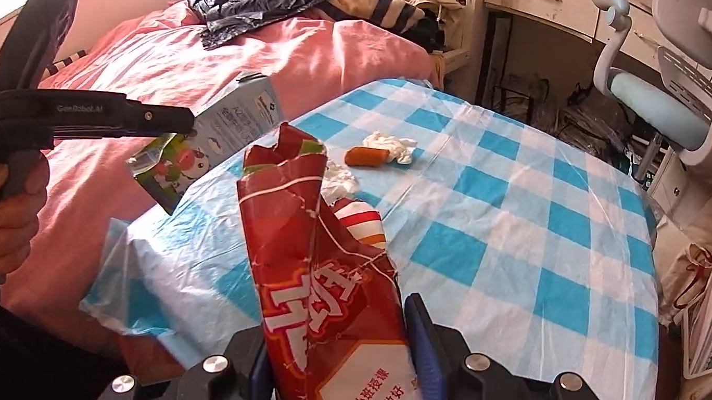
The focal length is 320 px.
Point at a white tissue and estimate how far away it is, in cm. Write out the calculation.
Pixel: (399, 149)
Endpoints: (362, 142), (412, 152)
Apparent span = sqrt((412 - 362)**2 + (152 - 142)**2) = 51 px
Real span ~ 5.9 cm
Distance = focal length * real span / apparent span = 320 * 5.9 / 51 = 37.0 cm
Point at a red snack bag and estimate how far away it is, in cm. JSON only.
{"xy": [327, 289], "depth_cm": 9.9}
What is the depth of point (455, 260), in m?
0.25
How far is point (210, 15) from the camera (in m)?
0.86
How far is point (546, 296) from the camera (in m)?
0.22
